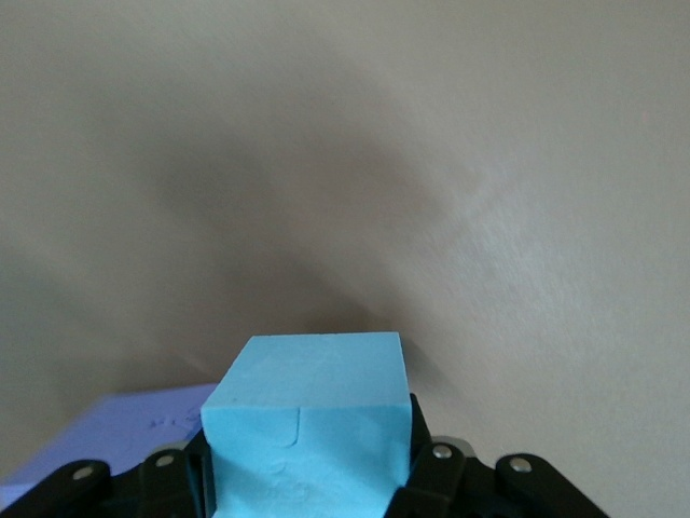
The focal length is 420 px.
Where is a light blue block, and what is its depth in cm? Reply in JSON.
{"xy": [307, 418], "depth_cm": 11.4}
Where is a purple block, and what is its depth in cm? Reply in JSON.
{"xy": [125, 426], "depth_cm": 16.3}
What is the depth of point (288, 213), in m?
0.17
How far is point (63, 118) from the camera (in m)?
0.17
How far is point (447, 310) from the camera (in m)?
0.17
